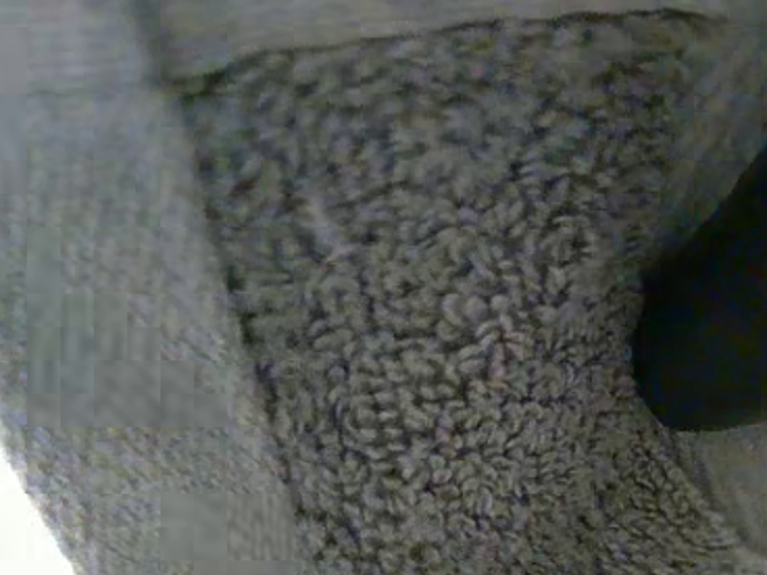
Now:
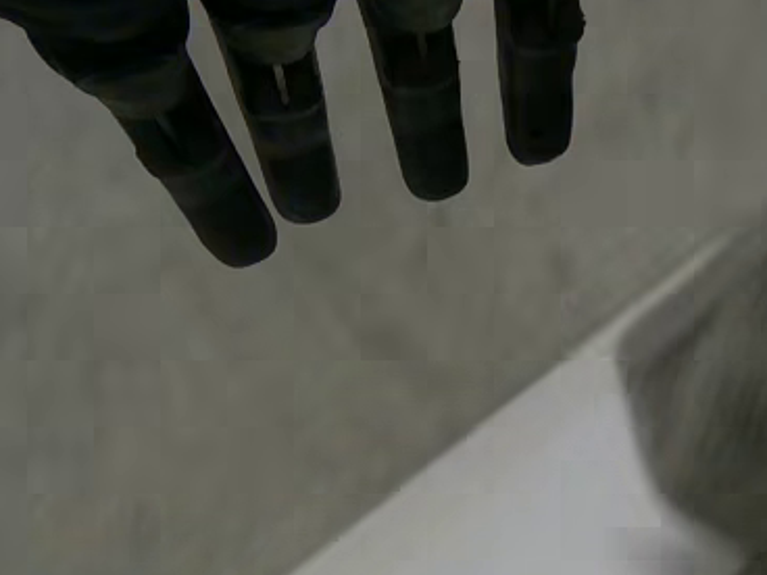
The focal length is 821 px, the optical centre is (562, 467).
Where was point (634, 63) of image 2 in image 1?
out of view
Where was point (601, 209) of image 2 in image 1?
out of view
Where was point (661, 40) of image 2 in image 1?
out of view
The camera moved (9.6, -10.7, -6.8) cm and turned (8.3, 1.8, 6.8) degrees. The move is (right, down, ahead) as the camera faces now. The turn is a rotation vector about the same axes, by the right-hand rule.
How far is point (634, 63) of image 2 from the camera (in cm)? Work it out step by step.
Match in image 1: out of view, so can't triangulate
Depth by eye ≈ 79.2 cm
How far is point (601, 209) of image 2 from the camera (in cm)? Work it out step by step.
Match in image 1: out of view, so can't triangulate
Depth by eye ≈ 78.3 cm
